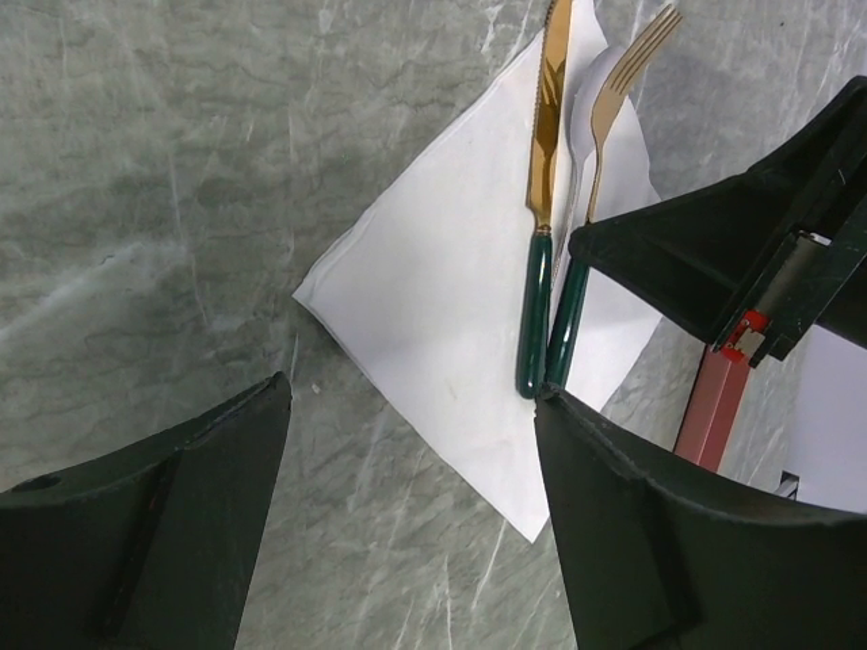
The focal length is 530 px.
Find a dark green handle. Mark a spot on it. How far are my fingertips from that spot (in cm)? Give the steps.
Where the fingertips would meet: pixel (410, 391), depth ≈ 14.9 cm
Dark green handle: pixel (537, 290), depth ≈ 25.9 cm
Forward = object depth − fingertip depth = 25.9 − 14.9 = 11.0 cm
Right of the fingertips ≈ 5.7 cm
Down from the fingertips ≈ -3.6 cm
Straight-line distance = √(forward² + right² + down²) = √(11.0² + 5.7² + (-3.6)²) = 12.9 cm
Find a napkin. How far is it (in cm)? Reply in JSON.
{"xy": [416, 290], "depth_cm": 22.2}
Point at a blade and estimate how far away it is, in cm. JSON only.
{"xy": [552, 73], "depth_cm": 24.2}
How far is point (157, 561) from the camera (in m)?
0.080
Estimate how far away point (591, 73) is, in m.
0.252
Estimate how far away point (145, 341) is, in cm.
16.1
